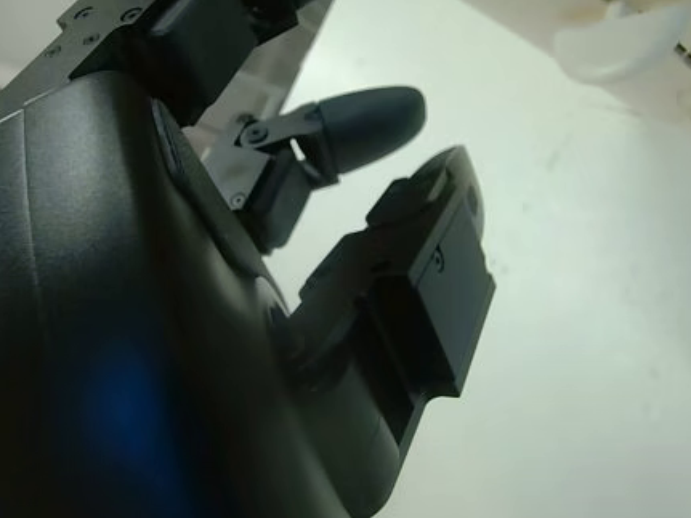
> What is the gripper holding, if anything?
Nothing, it's empty.
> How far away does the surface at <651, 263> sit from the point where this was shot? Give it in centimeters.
Depth: 23.6 cm.
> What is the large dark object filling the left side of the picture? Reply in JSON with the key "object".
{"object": "robot hand"}
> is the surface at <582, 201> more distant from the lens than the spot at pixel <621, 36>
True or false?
true
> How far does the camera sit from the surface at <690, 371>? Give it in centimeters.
I'd estimate 21.9 cm.
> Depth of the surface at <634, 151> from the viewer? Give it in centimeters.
That's 24.7 cm.
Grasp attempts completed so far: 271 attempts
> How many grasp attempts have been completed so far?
So far, 271 grasp attempts have been completed.
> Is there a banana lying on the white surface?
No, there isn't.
